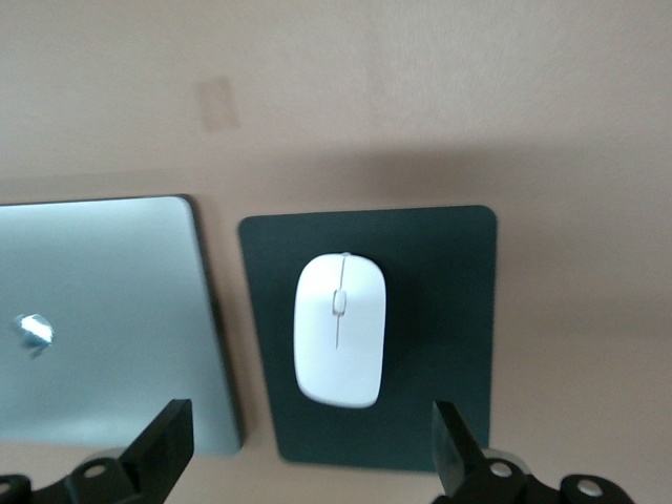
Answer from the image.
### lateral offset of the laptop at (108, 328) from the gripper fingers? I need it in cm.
Left 16.0 cm

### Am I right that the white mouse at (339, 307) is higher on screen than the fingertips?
Yes

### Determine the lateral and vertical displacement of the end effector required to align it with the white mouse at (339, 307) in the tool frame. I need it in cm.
Right 1.0 cm, up 2.4 cm

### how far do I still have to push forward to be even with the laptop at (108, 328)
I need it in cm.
13.4 cm

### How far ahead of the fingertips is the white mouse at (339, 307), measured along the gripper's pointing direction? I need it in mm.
87 mm

